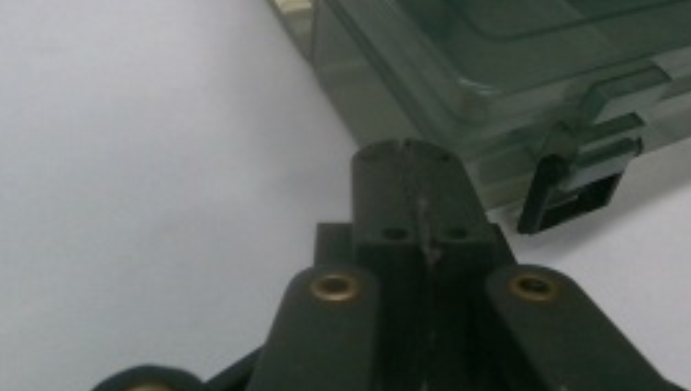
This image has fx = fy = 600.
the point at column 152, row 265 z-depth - 5 inches.
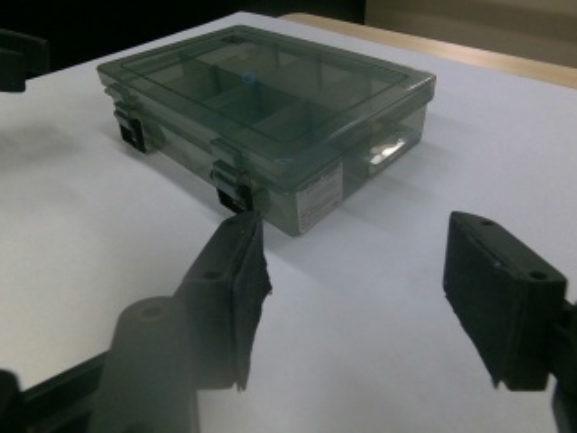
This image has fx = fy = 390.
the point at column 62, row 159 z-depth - 12 inches.
